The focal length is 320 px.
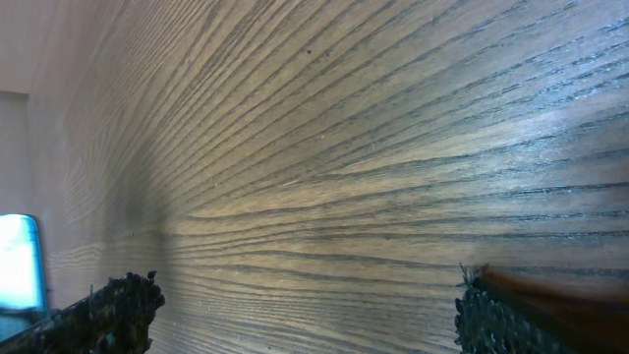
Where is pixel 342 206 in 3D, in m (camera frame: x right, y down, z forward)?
(0.013, 0.013, 0.136)

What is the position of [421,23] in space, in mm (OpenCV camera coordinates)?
(37, -52, 108)

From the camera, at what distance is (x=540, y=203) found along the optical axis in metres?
0.089

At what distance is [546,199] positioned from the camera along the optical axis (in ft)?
0.287

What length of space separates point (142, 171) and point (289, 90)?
0.197m

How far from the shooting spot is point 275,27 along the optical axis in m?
0.158

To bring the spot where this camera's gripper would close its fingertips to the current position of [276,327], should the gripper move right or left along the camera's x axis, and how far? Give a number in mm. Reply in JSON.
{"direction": "left", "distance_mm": 19}

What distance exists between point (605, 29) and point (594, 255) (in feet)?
0.184

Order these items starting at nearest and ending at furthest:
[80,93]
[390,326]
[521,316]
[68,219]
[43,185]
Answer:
[521,316]
[390,326]
[80,93]
[68,219]
[43,185]

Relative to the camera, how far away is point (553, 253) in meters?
0.087

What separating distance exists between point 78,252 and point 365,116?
1.817ft

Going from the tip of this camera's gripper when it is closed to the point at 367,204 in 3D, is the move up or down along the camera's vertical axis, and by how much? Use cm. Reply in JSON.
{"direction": "up", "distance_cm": 2.4}

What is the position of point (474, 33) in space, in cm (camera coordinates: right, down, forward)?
(5.0, -4.3, 9.7)

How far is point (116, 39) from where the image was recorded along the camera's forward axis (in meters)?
0.316

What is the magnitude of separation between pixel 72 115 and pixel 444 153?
54.1cm

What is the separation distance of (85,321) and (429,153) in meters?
0.105

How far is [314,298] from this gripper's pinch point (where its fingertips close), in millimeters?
60

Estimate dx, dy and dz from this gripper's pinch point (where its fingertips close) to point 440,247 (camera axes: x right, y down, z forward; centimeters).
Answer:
(4.4, -1.0, 1.3)

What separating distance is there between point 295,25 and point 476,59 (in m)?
0.085

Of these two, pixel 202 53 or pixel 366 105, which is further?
pixel 202 53

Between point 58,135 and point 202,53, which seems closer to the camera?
point 202,53

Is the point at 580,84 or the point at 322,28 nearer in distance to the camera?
the point at 580,84

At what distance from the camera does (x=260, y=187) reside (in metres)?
0.173

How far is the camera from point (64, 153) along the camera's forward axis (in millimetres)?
519

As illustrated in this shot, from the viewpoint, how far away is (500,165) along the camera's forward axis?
9.5 centimetres

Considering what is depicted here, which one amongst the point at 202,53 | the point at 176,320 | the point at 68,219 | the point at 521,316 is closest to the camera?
the point at 521,316

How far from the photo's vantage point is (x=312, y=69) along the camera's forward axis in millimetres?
143
